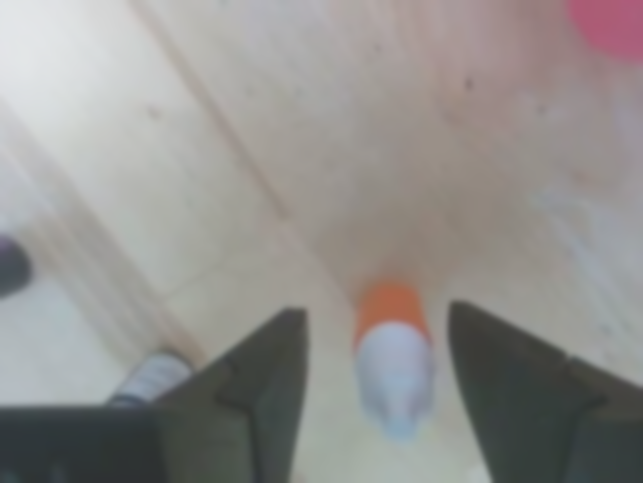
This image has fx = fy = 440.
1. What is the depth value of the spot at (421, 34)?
0.10 m
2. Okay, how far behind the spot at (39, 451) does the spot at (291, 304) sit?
0.09 m
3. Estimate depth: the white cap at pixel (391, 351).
0.09 m
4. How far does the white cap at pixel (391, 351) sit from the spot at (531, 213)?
0.05 m
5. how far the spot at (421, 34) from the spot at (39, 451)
0.10 m
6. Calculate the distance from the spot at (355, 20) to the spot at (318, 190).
0.04 m
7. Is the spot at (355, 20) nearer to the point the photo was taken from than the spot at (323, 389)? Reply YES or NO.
YES
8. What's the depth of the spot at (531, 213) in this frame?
0.11 m
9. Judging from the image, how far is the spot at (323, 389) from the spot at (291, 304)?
0.03 m
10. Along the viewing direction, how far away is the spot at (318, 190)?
0.11 m
